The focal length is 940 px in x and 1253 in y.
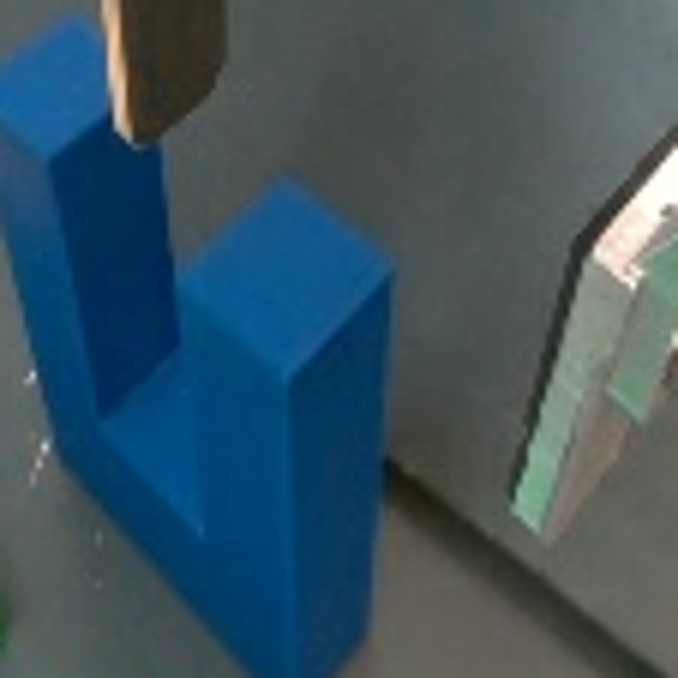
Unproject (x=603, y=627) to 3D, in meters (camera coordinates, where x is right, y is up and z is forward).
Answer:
(0.069, -0.057, 0.246)

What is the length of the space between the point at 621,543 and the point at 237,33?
0.165m

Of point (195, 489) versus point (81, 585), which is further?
point (81, 585)

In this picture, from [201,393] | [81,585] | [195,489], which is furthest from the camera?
[81,585]

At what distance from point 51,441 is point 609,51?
0.181 m

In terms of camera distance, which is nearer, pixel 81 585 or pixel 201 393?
pixel 201 393

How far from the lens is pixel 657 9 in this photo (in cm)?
25.3

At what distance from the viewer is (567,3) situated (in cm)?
26.2

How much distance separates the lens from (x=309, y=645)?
221 millimetres

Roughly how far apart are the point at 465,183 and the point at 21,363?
147 mm

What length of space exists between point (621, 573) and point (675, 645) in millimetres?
19

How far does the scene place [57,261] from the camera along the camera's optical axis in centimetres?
21.5

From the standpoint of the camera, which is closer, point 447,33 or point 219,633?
point 219,633

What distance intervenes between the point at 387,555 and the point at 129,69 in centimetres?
15.6

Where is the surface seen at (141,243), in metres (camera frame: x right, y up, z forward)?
(-0.049, 0.017, 0.230)

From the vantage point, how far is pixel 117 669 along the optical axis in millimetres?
244

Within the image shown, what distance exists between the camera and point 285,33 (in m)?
0.297

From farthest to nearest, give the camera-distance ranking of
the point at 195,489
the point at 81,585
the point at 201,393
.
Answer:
the point at 81,585
the point at 195,489
the point at 201,393

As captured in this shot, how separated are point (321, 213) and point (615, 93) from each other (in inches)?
4.13

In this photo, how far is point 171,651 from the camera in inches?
9.74

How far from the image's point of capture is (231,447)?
19.2cm

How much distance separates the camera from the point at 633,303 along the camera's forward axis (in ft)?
0.369

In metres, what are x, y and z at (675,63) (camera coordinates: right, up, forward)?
(0.085, 0.052, 0.250)
